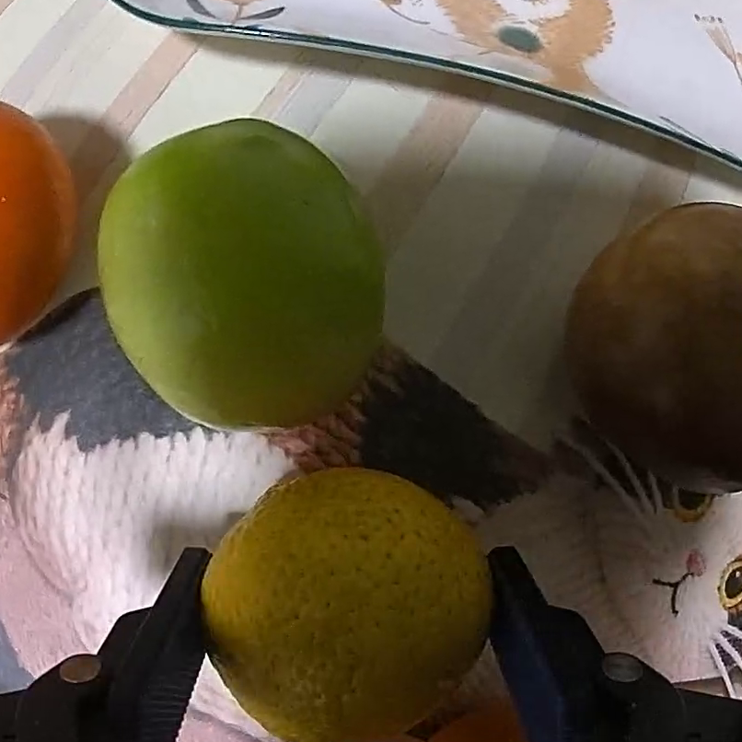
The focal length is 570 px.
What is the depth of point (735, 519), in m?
0.143
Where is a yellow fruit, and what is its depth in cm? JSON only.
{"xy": [344, 596], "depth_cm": 8.6}
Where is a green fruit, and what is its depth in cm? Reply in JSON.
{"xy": [237, 247], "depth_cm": 8.4}
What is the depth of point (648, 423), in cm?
9.8
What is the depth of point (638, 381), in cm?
9.7
